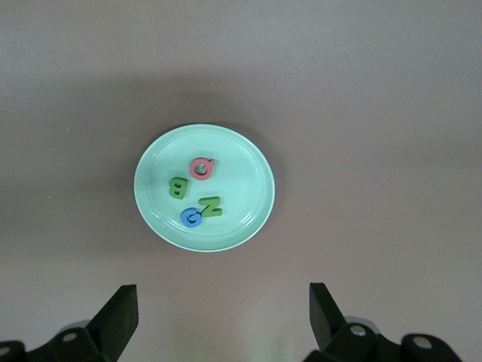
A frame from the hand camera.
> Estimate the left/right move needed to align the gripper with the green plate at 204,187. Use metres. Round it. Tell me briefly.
Maybe 0.04 m left.
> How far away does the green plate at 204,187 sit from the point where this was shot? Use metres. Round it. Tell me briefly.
Maybe 0.43 m.
